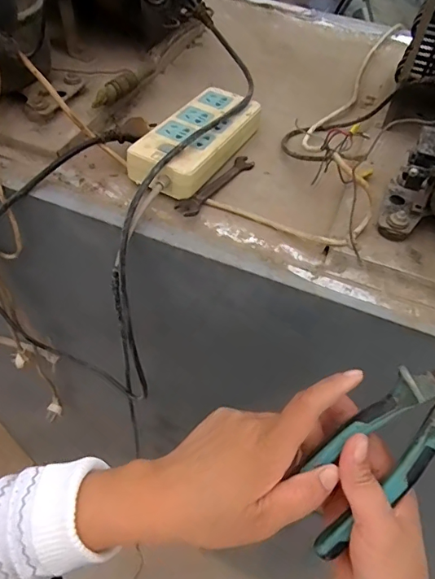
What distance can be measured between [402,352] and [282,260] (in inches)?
5.39

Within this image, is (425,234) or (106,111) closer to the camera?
(425,234)

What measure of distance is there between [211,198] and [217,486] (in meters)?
0.290

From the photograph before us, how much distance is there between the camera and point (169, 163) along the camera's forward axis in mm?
452

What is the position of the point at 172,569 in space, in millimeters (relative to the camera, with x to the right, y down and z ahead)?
(-172, 1066, 1729)

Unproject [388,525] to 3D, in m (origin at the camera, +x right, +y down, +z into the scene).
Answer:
(0.104, 0.143, 0.275)

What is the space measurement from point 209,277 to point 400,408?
222 mm

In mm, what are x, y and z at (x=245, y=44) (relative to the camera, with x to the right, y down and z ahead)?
(45, -390, 723)

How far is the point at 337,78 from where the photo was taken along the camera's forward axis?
26.15 inches

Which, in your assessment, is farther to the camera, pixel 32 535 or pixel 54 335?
pixel 54 335

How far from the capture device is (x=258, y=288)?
0.442m

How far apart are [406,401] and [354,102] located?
466 millimetres

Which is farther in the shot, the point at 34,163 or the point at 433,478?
the point at 433,478

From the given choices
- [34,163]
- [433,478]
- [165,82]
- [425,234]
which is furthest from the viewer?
[433,478]

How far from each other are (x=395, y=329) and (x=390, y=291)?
0.036m

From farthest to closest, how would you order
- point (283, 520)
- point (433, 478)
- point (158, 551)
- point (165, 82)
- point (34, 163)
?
point (158, 551), point (433, 478), point (165, 82), point (34, 163), point (283, 520)

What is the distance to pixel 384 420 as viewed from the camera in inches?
11.93

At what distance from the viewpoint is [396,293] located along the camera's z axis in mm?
417

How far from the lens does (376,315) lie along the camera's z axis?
0.411 metres

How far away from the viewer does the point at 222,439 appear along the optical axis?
310mm

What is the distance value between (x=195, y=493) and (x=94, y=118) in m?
0.447

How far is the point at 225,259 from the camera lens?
0.435m

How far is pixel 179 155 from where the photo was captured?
0.460m
